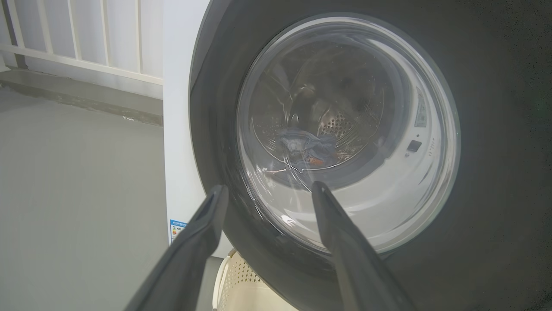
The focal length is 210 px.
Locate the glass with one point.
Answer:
(308, 148)

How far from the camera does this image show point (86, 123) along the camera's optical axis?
1064mm

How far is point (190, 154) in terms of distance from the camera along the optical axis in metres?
0.43

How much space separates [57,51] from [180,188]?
1.21 metres

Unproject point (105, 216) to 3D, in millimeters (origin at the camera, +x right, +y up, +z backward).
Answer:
(-517, -200, -625)

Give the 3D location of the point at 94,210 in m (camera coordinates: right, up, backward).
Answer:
(-0.563, -0.185, -0.638)

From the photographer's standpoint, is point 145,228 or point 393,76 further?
point 145,228

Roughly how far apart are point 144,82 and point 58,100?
496mm

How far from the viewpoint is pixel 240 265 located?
50.3 centimetres

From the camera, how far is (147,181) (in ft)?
2.62

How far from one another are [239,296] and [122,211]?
0.46 m

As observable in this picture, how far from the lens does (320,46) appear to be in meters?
0.34

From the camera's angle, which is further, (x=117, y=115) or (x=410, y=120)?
(x=117, y=115)

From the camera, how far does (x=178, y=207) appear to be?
498 mm

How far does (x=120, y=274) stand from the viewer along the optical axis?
0.50m

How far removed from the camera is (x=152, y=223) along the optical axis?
0.64 meters

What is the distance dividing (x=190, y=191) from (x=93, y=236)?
1.165ft

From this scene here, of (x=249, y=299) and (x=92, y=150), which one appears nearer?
(x=249, y=299)
